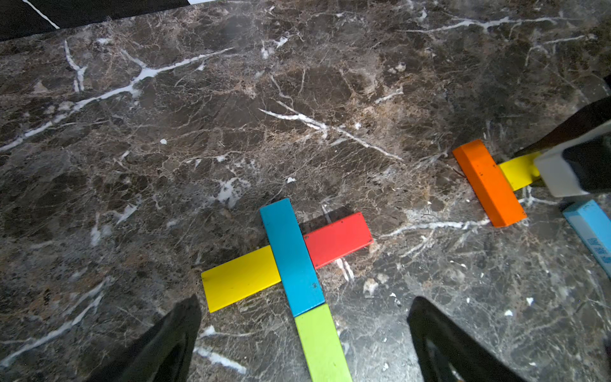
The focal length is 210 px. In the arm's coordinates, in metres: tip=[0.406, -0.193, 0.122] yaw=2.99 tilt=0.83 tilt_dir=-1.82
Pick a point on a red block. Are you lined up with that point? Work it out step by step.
Red block: at (336, 240)
Where the gripper would land if lowered straight down: (289, 289)
Offset right in the image ≈ 0.042 m
Offset up in the image ≈ 0.038 m
Image right, in the arm's axes = (cos(yaw), sin(yaw)) = (cos(2.99), sin(2.99)) = (-0.989, 0.151)
Image up, in the arm's axes = (-sin(yaw), cos(yaw)) = (-0.151, -0.989)
Move = offset right × image right + offset up × image up = 0.042 × (-0.989, 0.151) + 0.038 × (-0.151, -0.989) = (-0.047, -0.031) m
New position = tip + move = (0.406, -0.193) + (-0.047, -0.031) = (0.359, -0.224) m
Distance to move = √((-0.047)² + (-0.031)²) = 0.056 m
Lined up (within 0.02 m)? 0.056 ≥ 0.02, so no
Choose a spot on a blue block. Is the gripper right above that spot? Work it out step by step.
Blue block: at (291, 254)
Where the gripper would land if lowered straight down: (289, 289)
Offset right in the image ≈ 0.001 m
Offset up in the image ≈ 0.026 m
Image right, in the arm's axes = (cos(yaw), sin(yaw)) = (cos(2.99), sin(2.99)) = (-0.989, 0.151)
Image up, in the arm's axes = (-sin(yaw), cos(yaw)) = (-0.151, -0.989)
Move = offset right × image right + offset up × image up = 0.001 × (-0.989, 0.151) + 0.026 × (-0.151, -0.989) = (-0.005, -0.026) m
New position = tip + move = (0.406, -0.193) + (-0.005, -0.026) = (0.401, -0.219) m
Distance to move = √((-0.005)² + (-0.026)²) = 0.026 m
Lined up (within 0.02 m)? 0.026 ≥ 0.02, so no
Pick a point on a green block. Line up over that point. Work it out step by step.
Green block: at (322, 344)
Where the gripper would land if lowered straight down: (289, 289)
Offset right in the image ≈ 0.027 m
Offset up in the image ≈ -0.037 m
Image right, in the arm's axes = (cos(yaw), sin(yaw)) = (cos(2.99), sin(2.99)) = (-0.989, 0.151)
Image up, in the arm's axes = (-sin(yaw), cos(yaw)) = (-0.151, -0.989)
Move = offset right × image right + offset up × image up = 0.027 × (-0.989, 0.151) + (-0.037) × (-0.151, -0.989) = (-0.021, 0.041) m
New position = tip + move = (0.406, -0.193) + (-0.021, 0.041) = (0.385, -0.152) m
Distance to move = √((-0.021)² + 0.041²) = 0.046 m
Lined up before the move (within 0.02 m)? 0.046 ≥ 0.02, so no
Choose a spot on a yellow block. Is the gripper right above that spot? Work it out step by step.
Yellow block: at (241, 279)
Where the gripper would land if lowered straight down: (289, 289)
Offset right in the image ≈ -0.040 m
Offset up in the image ≈ 0.008 m
Image right, in the arm's axes = (cos(yaw), sin(yaw)) = (cos(2.99), sin(2.99)) = (-0.989, 0.151)
Image up, in the arm's axes = (-sin(yaw), cos(yaw)) = (-0.151, -0.989)
Move = offset right × image right + offset up × image up = -0.040 × (-0.989, 0.151) + 0.008 × (-0.151, -0.989) = (0.038, -0.014) m
New position = tip + move = (0.406, -0.193) + (0.038, -0.014) = (0.444, -0.207) m
Distance to move = √(0.038² + (-0.014)²) = 0.040 m
Lined up (within 0.02 m)? 0.040 ≥ 0.02, so no
